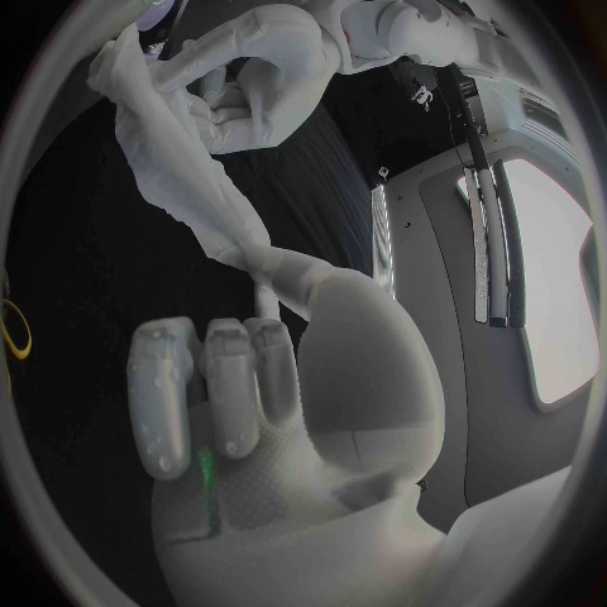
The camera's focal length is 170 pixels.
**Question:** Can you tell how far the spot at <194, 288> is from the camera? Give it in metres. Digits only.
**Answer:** 0.46

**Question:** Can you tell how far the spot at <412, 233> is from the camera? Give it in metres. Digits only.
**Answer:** 1.63

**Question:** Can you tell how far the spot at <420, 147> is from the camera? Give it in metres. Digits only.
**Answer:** 1.73

